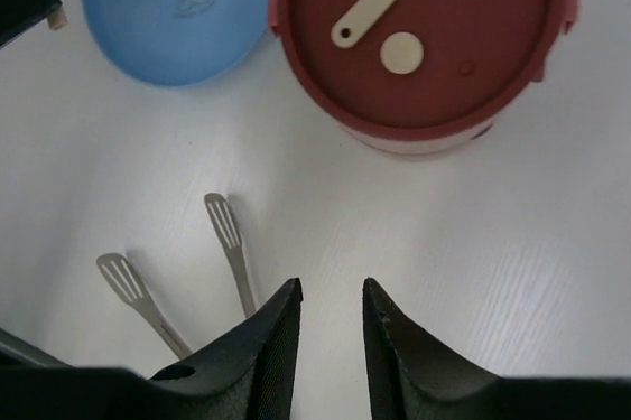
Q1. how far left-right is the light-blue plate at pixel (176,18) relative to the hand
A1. Left: 6.0 inches

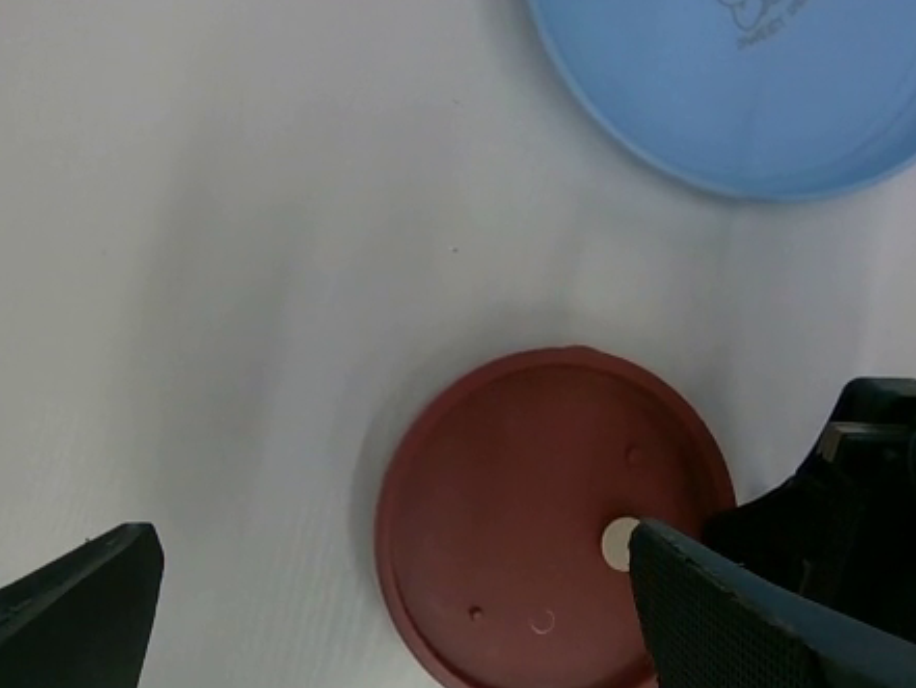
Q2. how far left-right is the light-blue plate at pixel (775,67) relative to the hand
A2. Right: 6.2 inches

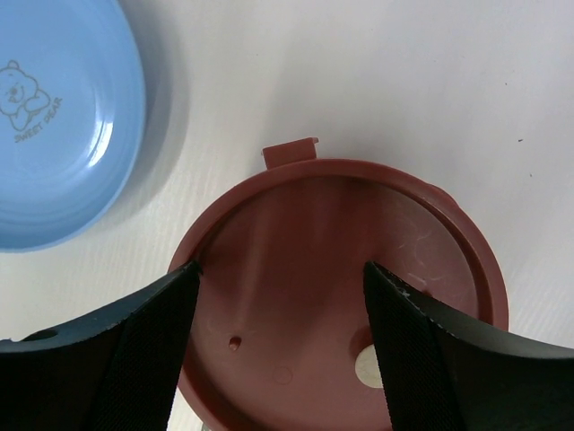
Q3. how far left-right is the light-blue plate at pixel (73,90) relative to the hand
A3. Left: 5.3 inches

